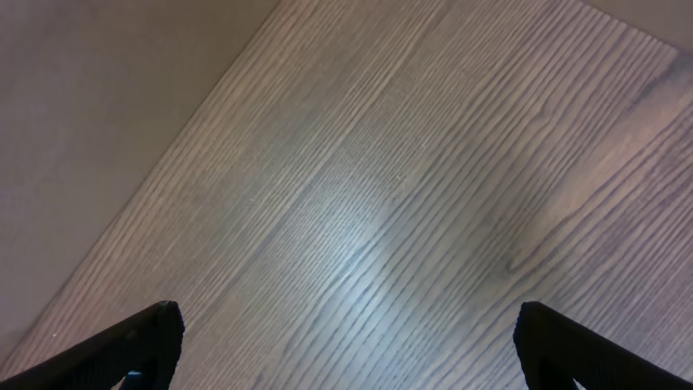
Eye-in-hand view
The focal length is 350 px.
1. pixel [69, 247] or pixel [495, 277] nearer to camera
Pixel [495, 277].
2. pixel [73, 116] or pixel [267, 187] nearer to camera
Pixel [73, 116].
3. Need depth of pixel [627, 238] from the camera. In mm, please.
Approximately 315 millimetres.
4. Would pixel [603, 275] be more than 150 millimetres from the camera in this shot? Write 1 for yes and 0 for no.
1
